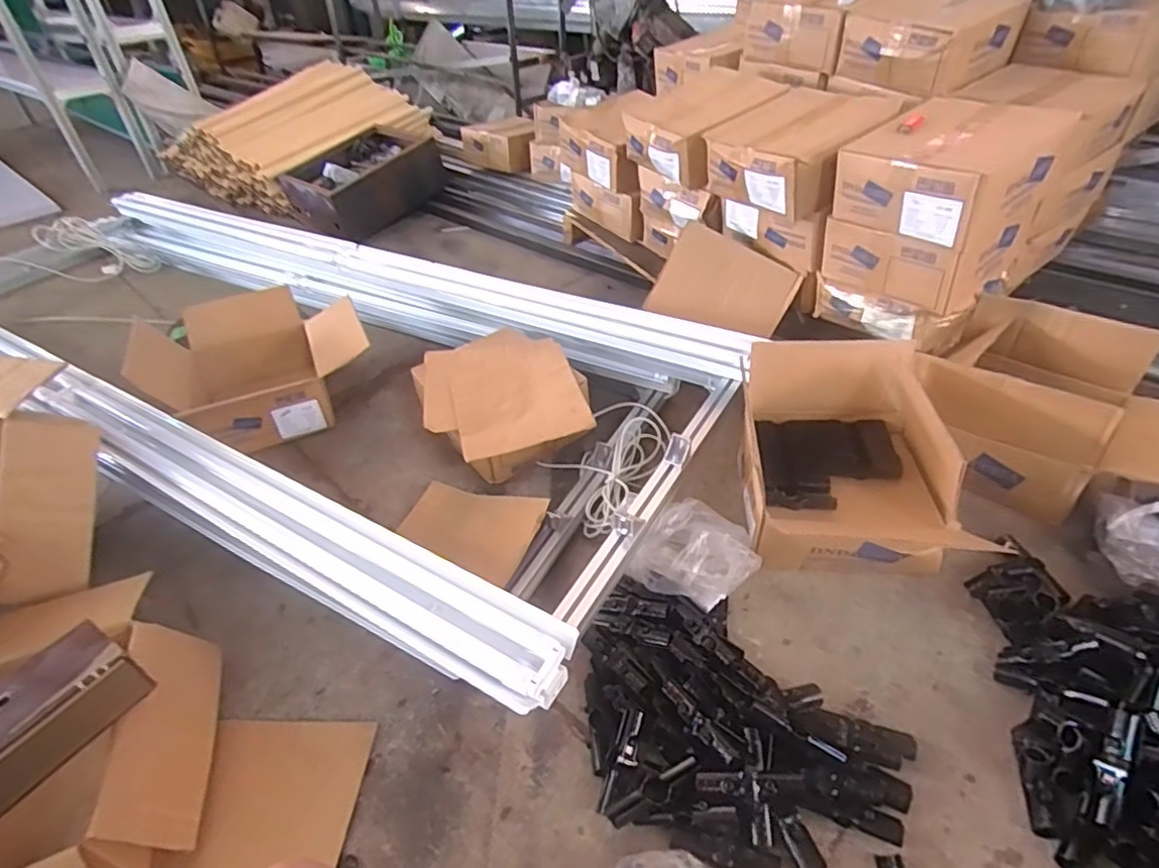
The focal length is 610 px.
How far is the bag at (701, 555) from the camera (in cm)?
99.9
